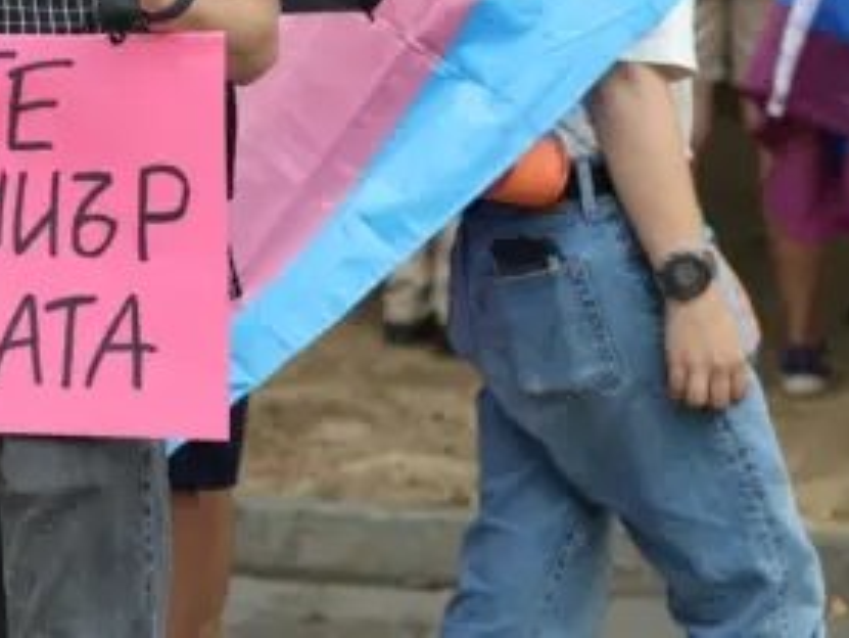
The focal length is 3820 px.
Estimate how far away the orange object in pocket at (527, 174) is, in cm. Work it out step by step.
Endpoints: (555, 135), (489, 201)
Actual span ~ 11.9 cm
Apparent span = sqrt((555 - 489)**2 + (201 - 135)**2) = 93 px
Distance from the camera = focal length * actual span / apparent span = 3820 * 11.9 / 93 = 488.8 cm
